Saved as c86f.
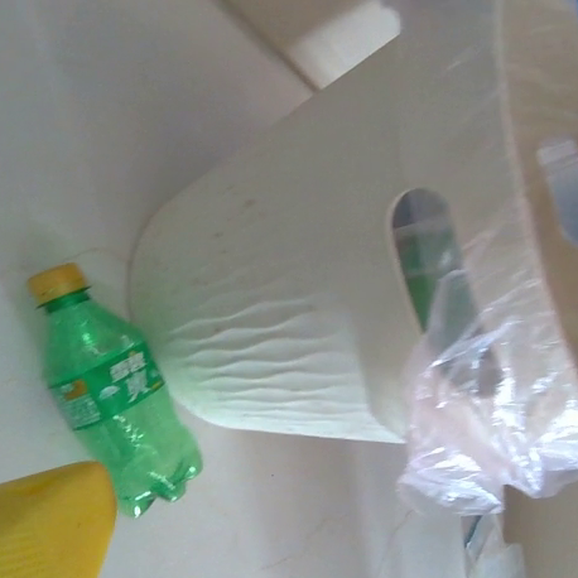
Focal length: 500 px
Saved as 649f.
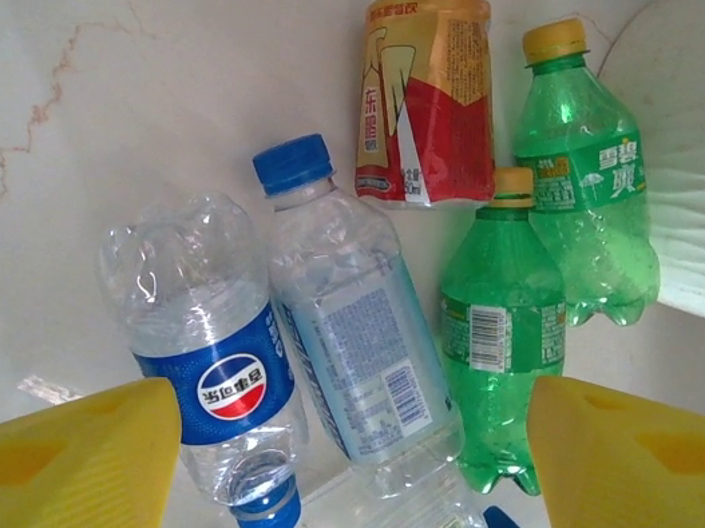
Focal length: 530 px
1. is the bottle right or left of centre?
right
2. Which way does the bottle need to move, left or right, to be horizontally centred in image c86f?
right
